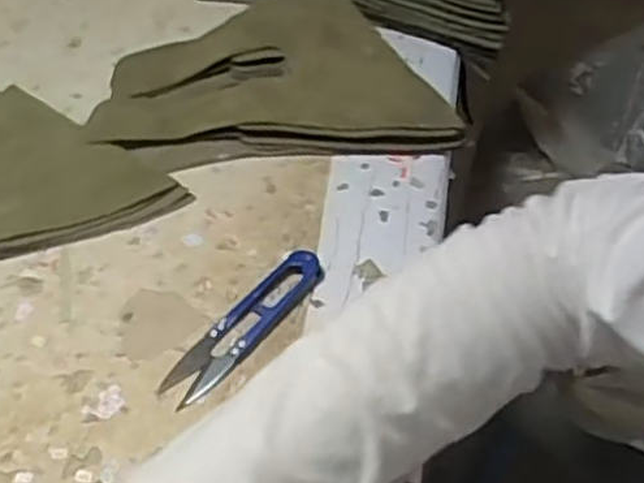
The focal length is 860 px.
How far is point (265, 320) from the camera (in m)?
0.429
